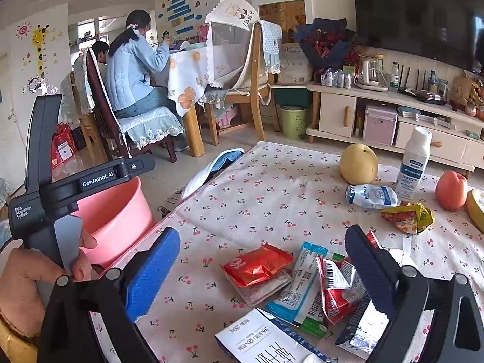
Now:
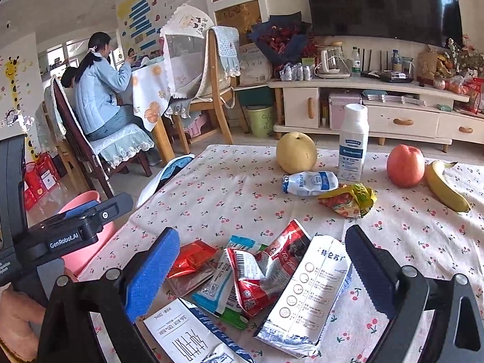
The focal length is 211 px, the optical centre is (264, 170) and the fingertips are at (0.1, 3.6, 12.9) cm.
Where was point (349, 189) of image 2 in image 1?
[417, 208]
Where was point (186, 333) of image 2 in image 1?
[270, 347]
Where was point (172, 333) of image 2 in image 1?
[254, 348]
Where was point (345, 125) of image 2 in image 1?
[411, 147]
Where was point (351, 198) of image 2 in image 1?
[415, 216]
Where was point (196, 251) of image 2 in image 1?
[271, 256]
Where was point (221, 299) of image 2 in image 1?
[303, 308]
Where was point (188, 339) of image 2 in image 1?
[273, 353]
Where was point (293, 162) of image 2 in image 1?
[357, 173]
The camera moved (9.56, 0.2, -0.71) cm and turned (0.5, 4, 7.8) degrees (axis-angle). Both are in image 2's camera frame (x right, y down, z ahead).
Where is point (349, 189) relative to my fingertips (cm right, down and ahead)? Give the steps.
Same point in image 1: (417, 208)
Lens distortion: too large to triangulate
Estimated depth ≈ 26.3 cm
Right of the camera ≈ 11.4 cm
Down from the camera ≈ 2.5 cm
From the fingertips = (right, down, depth) − fingertips = (11.4, 2.5, 26.3) − (0.1, 3.6, 12.9) = (11.3, -1.1, 13.4) cm
If I closed now, would that point be between the fingertips? no
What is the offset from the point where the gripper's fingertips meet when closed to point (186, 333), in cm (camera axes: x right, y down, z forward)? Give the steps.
Same point in image 1: (270, 347)
Lens distortion: too large to triangulate
Estimated depth ≈ 15.1 cm
Right of the camera ≈ -7.7 cm
Down from the camera ≈ 16.2 cm
From the fingertips = (right, down, depth) − fingertips = (-7.7, 16.2, 15.1) − (0.1, 3.6, 12.9) = (-7.8, 12.6, 2.2) cm
If I closed now, would that point be between the fingertips? no
